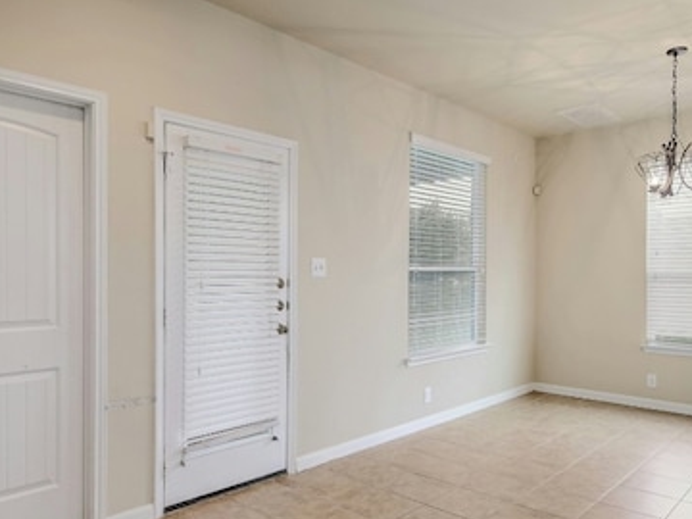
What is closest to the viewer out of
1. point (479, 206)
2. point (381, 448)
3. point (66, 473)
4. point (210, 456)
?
point (66, 473)

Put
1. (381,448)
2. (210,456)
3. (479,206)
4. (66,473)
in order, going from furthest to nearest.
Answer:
(479,206) → (381,448) → (210,456) → (66,473)

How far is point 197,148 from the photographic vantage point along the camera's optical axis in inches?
126

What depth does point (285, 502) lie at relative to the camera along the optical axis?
312cm

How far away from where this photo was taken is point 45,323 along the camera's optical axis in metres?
2.68

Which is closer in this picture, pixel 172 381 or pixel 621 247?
pixel 172 381

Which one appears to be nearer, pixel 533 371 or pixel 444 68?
pixel 444 68

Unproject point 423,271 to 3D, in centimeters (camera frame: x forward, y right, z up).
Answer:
(470, 67, -12)

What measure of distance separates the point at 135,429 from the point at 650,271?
4.80 meters

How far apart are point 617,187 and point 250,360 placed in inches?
164

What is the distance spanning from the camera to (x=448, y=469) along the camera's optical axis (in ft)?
11.9

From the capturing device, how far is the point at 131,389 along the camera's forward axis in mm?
2870

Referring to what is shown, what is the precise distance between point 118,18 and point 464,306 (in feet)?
11.8

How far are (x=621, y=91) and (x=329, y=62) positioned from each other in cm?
246

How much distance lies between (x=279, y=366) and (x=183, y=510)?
1.00 meters

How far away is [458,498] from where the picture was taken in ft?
10.3

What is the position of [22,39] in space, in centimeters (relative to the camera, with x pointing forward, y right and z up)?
(261, -144, 97)

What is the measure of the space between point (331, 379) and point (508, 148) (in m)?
3.19

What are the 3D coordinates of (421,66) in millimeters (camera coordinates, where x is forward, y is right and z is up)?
(4149, 560, 1393)

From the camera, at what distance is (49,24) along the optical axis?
8.83 ft

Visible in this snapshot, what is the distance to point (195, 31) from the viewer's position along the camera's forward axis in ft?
10.5

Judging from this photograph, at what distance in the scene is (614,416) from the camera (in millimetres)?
4969

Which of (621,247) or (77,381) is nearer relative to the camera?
(77,381)
